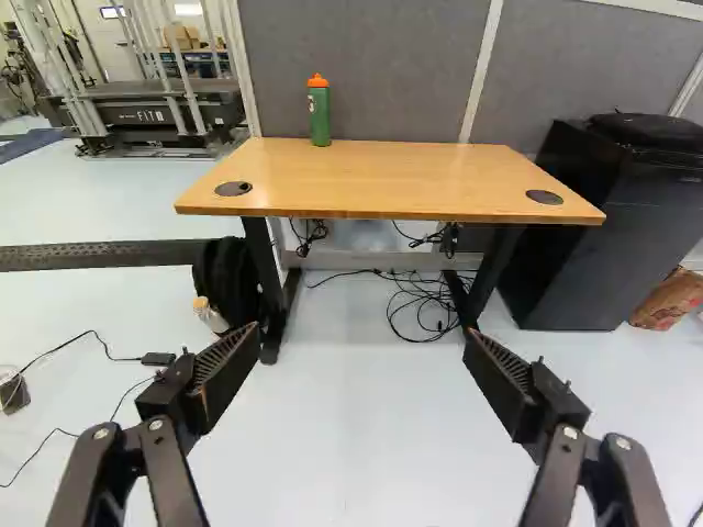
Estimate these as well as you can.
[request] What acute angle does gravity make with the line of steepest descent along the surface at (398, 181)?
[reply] 90°.
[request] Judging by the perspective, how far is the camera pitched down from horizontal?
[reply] 39°.
